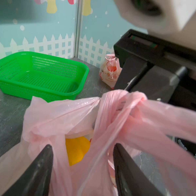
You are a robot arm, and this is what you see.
how do i move the hand so it points straight at the loose knot near (134, 100), left/right and up/down
A: right: 39 mm, then down: 47 mm B: right: 39 mm, then up: 47 mm C: left: 39 mm, then down: 47 mm D: left: 39 mm, then up: 47 mm
B
Would moving the gripper 23 mm in its pointing direction leave it still before the loose knot near (134, 100)?
A: Yes B: No
B
